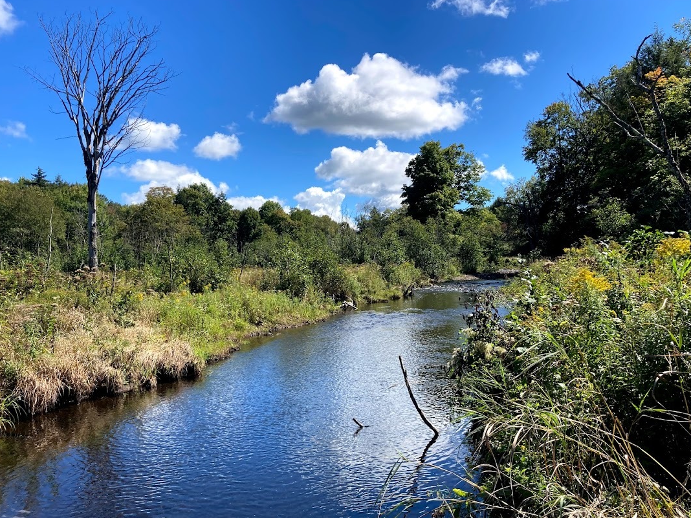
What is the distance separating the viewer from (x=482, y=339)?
23.2ft

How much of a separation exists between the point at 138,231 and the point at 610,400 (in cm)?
4263

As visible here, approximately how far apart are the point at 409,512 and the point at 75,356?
7386 mm

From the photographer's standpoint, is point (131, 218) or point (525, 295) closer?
point (525, 295)

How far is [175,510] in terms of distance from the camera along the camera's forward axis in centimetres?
517

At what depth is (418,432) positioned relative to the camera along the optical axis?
22.8ft

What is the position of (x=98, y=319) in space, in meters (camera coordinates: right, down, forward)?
(-6.14, 1.50, 10.81)

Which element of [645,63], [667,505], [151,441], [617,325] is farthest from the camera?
[645,63]

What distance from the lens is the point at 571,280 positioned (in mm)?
6792

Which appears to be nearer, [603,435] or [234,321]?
[603,435]

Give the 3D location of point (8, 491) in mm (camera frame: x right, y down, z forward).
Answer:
(-4332, 2999, 5614)

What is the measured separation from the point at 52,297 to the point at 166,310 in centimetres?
318

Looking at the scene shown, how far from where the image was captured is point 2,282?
35.9 feet

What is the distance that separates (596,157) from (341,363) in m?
34.4

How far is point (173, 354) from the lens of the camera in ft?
34.7

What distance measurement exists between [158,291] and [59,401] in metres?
8.65

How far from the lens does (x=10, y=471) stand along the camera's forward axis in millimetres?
6119

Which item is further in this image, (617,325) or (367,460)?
(367,460)

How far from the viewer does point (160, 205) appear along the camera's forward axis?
44059mm

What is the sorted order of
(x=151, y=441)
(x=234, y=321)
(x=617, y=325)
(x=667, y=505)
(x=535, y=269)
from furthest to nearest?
(x=234, y=321) → (x=535, y=269) → (x=151, y=441) → (x=617, y=325) → (x=667, y=505)

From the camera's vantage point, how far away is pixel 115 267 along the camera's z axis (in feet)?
40.7

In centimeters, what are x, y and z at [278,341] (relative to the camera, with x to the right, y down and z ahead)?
(-234, 288, 1511)

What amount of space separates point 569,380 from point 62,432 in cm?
802
